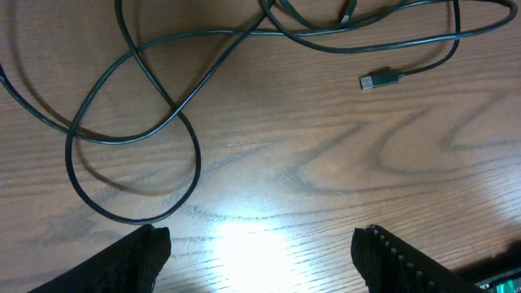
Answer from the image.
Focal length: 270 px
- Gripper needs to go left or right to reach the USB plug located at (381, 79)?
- Right!
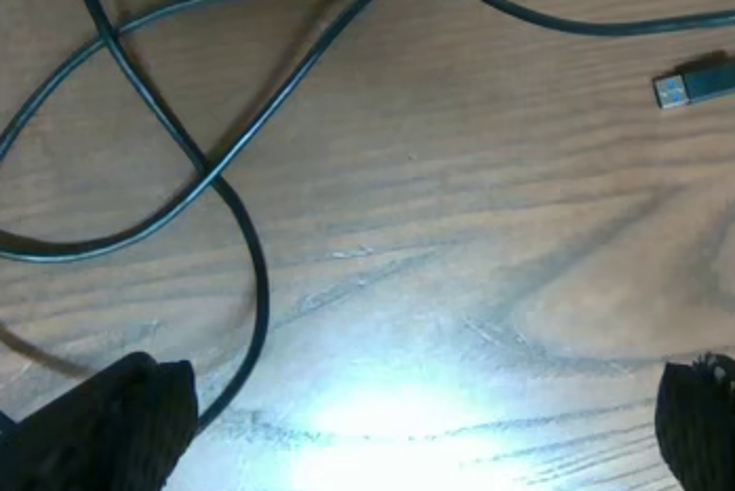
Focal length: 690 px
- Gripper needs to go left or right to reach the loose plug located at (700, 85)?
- Right!
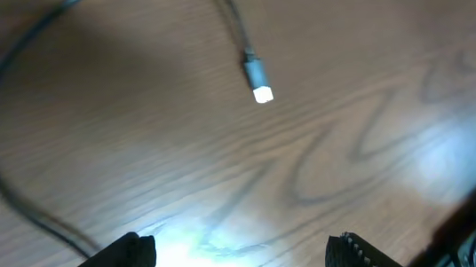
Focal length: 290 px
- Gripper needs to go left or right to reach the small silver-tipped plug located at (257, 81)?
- Right!
